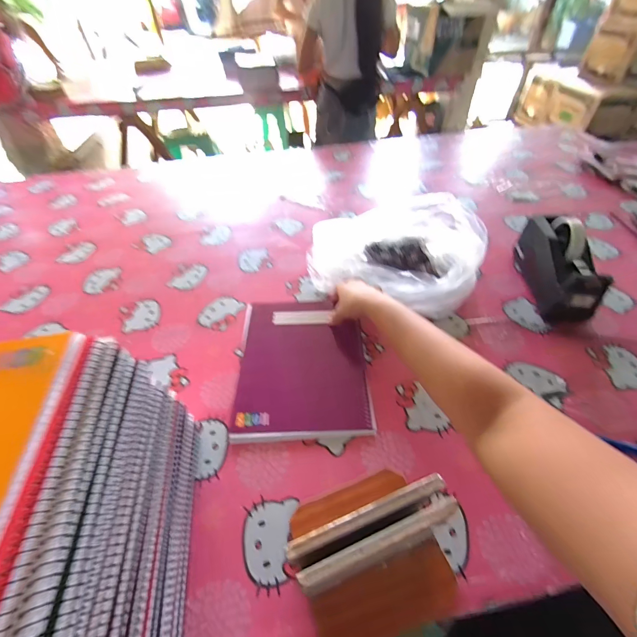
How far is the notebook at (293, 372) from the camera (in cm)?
51.1
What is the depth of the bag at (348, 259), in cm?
64.2
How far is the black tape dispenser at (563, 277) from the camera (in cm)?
57.5
